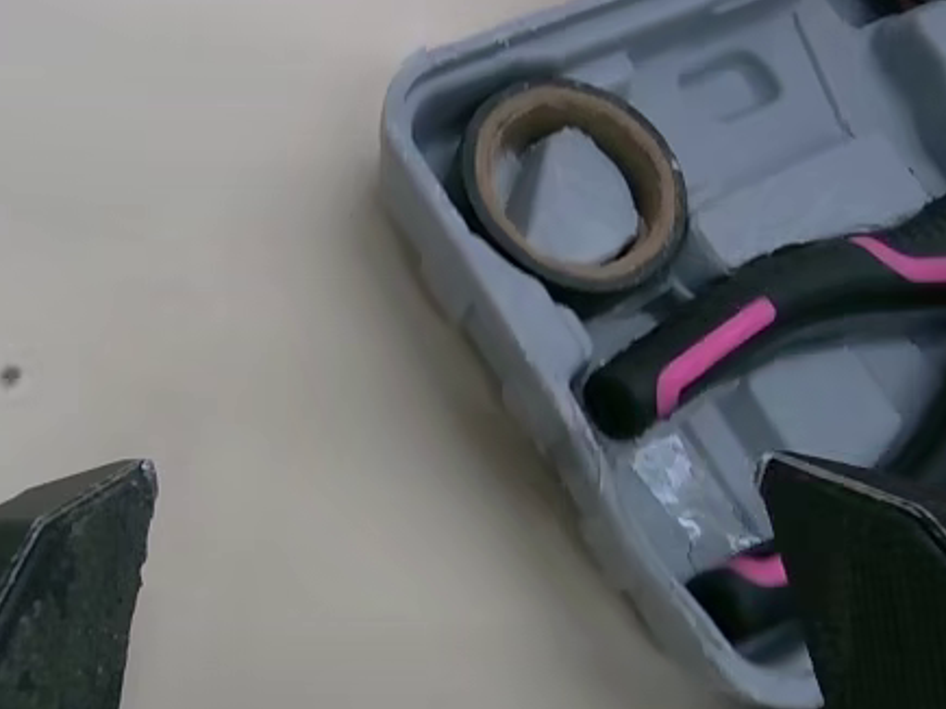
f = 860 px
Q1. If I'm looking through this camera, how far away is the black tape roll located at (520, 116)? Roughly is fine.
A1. Maybe 15 cm.

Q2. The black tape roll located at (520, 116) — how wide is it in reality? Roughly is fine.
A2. That'd be about 4 cm.

